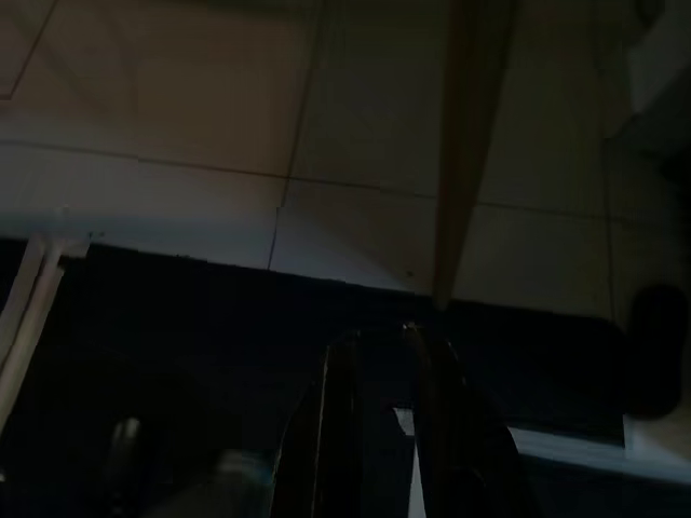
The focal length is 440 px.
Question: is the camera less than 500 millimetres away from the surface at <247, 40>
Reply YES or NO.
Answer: NO

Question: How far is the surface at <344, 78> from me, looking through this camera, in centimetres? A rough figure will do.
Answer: 86 centimetres

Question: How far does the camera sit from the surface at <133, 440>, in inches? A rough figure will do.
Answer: 24 inches

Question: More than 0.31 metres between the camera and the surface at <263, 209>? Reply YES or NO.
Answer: YES

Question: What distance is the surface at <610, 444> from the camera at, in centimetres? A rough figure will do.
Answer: 60 centimetres

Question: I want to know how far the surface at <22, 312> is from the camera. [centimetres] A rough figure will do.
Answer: 68 centimetres

